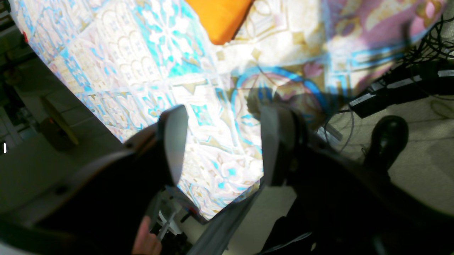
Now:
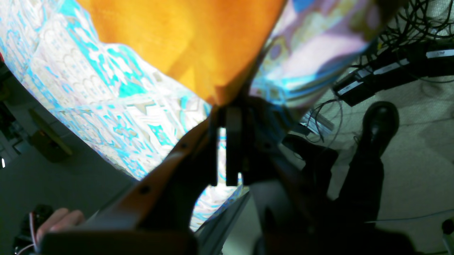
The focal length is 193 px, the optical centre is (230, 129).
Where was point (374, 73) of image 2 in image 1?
[387, 86]
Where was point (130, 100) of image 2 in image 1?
[179, 80]
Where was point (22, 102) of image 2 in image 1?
[34, 88]
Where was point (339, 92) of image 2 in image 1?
[350, 103]
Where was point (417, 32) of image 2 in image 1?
[431, 50]
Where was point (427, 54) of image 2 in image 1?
[439, 72]
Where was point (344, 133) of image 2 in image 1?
[352, 144]
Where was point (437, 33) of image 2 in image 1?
[450, 53]
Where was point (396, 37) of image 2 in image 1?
[412, 53]
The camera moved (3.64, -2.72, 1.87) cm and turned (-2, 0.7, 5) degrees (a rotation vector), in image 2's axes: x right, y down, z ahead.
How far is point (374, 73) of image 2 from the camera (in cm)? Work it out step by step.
Same point in image 1: (387, 86)
Lens distortion: small
With the camera's turn undone = (387, 86) rotated by (2, -0.7, -5) degrees = (380, 66)
Shift in y = 66 - 73 = -7 px, too small to triangulate
Depth ≈ 64.5 cm
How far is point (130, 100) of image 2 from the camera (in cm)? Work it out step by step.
Same point in image 1: (179, 80)
Lens distortion: small
With the camera's turn undone = (179, 80) rotated by (2, -0.7, -5) degrees = (172, 77)
Shift in x = 172 - 130 = 42 px
Pixels from centre = 172 - 230 = -58 px
Depth = (focal length * move right - pixels from centre * move ahead) / shift = (193 * 3.64 - (-58) * 1.87) / 42 = (702.52 - (-108.46)) / 42 = 810.98 / 42 = 19.3 cm
